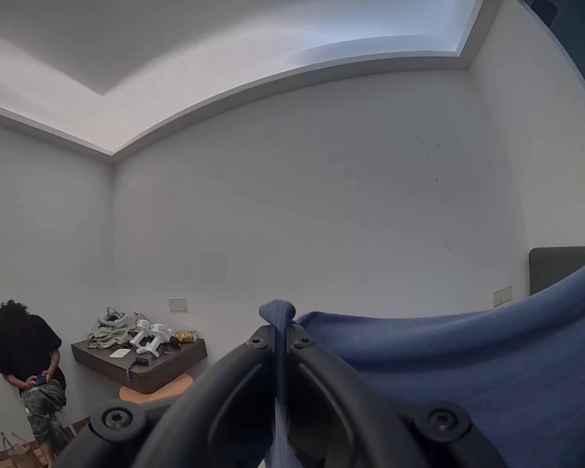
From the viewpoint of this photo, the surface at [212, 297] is 1.41m away.
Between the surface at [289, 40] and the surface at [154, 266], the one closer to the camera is the surface at [289, 40].
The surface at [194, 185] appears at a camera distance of 1.49m.
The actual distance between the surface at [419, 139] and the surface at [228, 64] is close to 1.49m.
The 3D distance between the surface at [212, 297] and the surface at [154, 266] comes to 0.58m.
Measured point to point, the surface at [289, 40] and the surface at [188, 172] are 1.24m apart.
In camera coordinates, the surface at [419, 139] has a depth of 1.18m.
